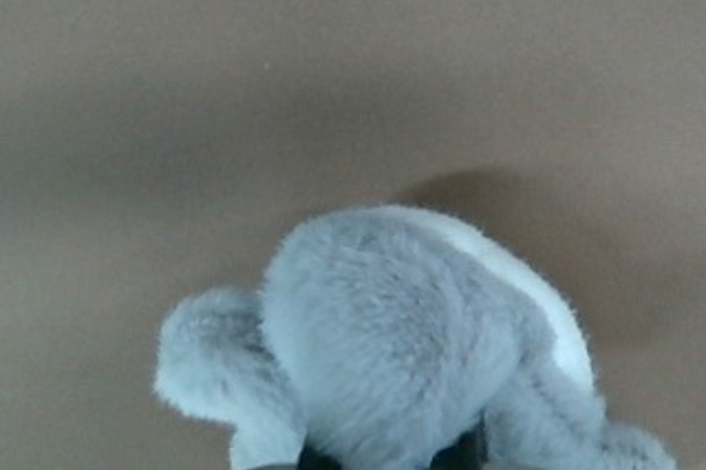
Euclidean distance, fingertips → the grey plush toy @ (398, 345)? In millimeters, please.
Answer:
My estimate: 45 mm.
